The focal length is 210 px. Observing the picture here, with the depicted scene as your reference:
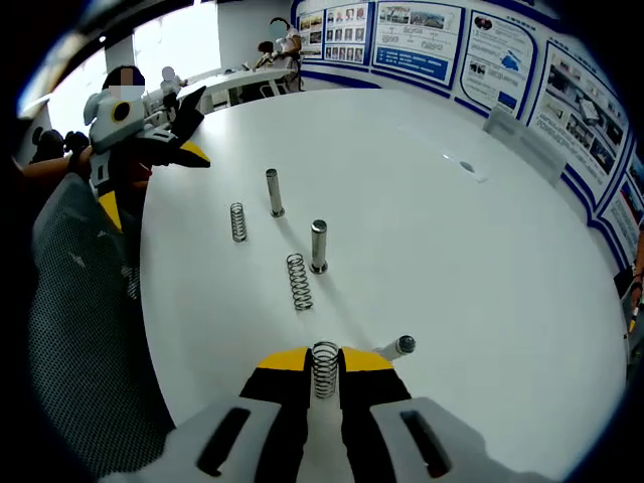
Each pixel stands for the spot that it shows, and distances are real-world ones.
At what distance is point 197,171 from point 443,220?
1.306ft

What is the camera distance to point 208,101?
1.626 meters

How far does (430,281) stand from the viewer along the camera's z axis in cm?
19.7

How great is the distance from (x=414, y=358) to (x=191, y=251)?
25.1cm

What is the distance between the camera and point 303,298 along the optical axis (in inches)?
7.19

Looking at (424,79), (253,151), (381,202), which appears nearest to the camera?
(381,202)

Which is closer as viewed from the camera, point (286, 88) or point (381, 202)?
point (381, 202)

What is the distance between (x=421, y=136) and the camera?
434 mm

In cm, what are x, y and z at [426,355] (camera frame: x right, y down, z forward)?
(8.6, 9.3, 15.2)

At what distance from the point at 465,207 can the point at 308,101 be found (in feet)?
1.894

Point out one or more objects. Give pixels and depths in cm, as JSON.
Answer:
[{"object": "loose spring", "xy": [298, 281], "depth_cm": 19.2}]

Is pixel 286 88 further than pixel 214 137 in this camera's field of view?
Yes

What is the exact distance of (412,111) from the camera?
1.931 feet

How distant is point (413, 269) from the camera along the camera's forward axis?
0.673 feet

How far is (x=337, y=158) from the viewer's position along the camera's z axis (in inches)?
12.90

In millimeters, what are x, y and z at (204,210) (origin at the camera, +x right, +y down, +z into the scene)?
(-161, -50, 247)

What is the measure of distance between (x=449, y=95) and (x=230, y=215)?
2.344 m

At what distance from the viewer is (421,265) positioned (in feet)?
0.683
